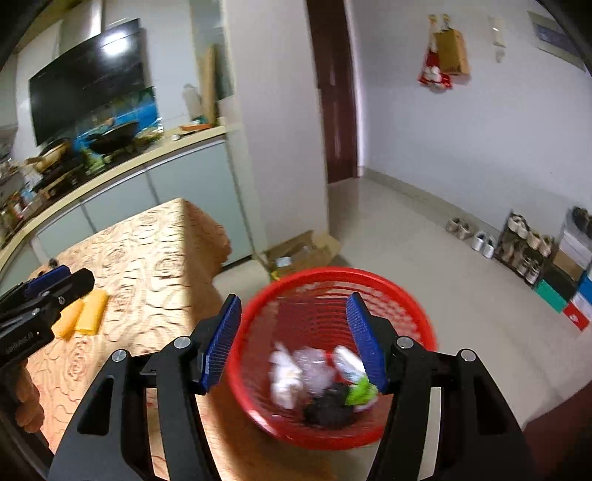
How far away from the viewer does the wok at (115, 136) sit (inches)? Estimated at 29.3 inches.
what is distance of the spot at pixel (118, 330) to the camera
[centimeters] Estimated at 21.2 centimeters.
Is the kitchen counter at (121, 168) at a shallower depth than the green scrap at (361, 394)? No.
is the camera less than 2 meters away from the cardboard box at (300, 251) Yes.
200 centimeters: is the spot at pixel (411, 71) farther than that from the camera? No.
